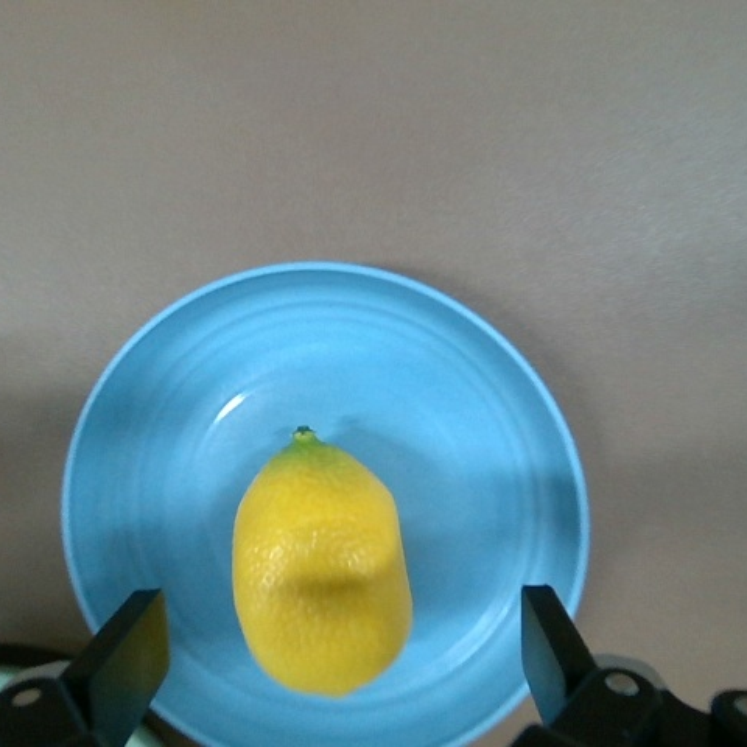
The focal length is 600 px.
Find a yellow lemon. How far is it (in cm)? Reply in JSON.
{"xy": [321, 565], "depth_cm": 18.2}
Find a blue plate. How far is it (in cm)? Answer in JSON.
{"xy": [473, 405], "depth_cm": 22.4}
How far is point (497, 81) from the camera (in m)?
0.225
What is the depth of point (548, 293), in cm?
23.1
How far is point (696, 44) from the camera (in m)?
0.218
